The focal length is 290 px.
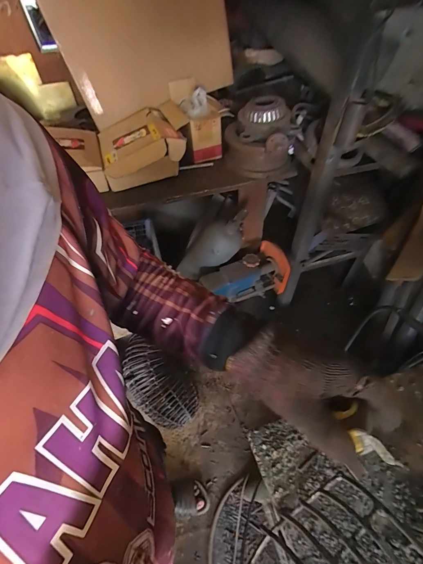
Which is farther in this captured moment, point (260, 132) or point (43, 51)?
point (43, 51)

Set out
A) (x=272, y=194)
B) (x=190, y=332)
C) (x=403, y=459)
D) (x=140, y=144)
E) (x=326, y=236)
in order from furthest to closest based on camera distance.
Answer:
(x=272, y=194) → (x=326, y=236) → (x=140, y=144) → (x=403, y=459) → (x=190, y=332)

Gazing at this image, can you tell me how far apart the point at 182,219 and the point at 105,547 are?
5.254 feet

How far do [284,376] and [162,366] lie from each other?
0.980 m

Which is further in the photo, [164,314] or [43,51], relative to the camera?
[43,51]

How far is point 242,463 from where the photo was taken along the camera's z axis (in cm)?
111.0

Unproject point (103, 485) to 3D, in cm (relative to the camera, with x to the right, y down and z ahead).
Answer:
(-8.4, 15.8, 22.5)

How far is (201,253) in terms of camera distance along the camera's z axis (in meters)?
1.133

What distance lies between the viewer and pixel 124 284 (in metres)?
0.326

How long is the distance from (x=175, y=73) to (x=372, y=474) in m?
1.127

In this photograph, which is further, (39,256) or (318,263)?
(318,263)

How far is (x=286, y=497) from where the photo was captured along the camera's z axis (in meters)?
0.322

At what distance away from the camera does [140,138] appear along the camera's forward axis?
87.2cm

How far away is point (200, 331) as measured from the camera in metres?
0.310

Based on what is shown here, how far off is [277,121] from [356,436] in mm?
887

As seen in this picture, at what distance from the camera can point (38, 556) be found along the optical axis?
184 millimetres

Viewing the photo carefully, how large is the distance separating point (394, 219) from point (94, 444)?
1.268 m

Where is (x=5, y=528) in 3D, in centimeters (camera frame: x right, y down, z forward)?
(-12.3, 14.7, 17.3)

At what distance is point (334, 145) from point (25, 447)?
977 millimetres

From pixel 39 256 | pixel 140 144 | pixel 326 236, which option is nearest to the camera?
pixel 39 256

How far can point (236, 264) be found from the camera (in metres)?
1.186

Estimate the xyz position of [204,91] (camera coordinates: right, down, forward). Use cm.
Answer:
(-2.3, -64.1, 97.3)

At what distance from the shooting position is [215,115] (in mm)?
891
